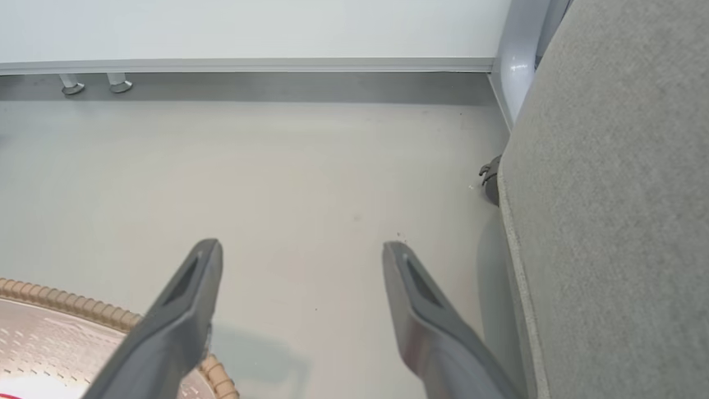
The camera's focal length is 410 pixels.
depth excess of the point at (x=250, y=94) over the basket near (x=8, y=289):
418mm
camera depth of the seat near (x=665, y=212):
154mm
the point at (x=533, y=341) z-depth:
242mm
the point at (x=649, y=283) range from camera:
156mm
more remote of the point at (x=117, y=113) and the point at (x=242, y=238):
the point at (x=117, y=113)
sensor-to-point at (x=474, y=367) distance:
74mm
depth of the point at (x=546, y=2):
494mm
